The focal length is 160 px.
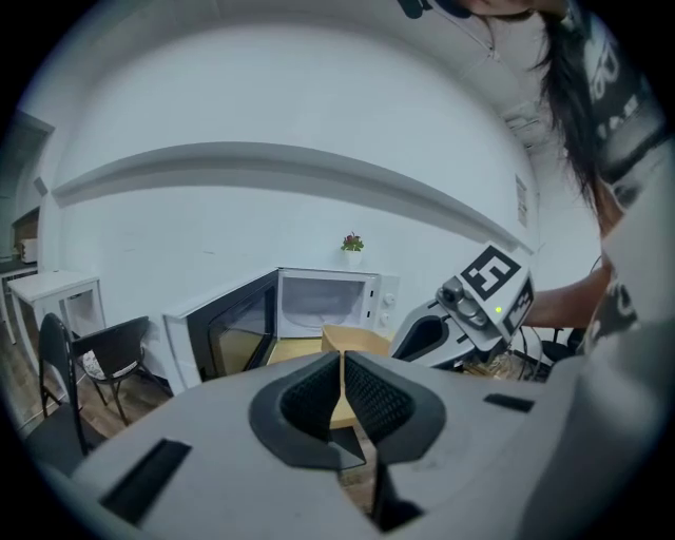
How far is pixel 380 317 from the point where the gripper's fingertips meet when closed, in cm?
49.0

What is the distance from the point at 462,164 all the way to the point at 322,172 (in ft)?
3.244

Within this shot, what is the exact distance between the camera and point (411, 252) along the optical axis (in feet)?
3.168

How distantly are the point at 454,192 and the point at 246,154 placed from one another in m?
1.208

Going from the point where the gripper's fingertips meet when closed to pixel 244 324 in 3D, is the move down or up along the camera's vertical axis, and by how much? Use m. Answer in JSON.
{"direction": "down", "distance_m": 0.048}

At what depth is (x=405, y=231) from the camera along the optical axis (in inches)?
36.89

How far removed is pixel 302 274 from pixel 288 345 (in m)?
0.240

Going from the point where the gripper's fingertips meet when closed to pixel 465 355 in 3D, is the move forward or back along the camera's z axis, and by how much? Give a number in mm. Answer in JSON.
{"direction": "forward", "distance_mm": 21}

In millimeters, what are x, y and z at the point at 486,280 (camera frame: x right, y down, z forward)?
(152, 11, 130)

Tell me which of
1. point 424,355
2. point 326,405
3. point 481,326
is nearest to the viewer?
point 326,405

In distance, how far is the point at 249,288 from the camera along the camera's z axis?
0.256 metres

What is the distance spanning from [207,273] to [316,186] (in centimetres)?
73.9

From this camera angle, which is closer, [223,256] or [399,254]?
[223,256]

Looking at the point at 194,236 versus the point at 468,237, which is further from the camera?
the point at 468,237

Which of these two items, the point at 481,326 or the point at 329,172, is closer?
the point at 481,326

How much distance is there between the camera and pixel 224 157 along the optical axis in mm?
629

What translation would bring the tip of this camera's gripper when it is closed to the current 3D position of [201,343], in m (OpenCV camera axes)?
(-0.149, 0.023, 0.015)

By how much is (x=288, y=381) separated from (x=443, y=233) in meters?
1.272

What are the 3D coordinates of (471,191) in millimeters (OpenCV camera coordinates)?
(943, -557, 870)

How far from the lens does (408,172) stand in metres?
0.728

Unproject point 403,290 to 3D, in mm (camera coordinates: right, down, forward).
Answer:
(415, 136, 982)

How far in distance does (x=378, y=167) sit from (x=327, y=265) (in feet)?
1.844

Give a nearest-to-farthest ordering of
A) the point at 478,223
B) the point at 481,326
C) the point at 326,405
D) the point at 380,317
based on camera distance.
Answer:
the point at 326,405 → the point at 481,326 → the point at 380,317 → the point at 478,223

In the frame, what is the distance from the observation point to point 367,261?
89.6 cm

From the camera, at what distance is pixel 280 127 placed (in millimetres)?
555

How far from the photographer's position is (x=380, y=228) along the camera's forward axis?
892 mm

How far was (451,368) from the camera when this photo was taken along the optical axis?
139 mm
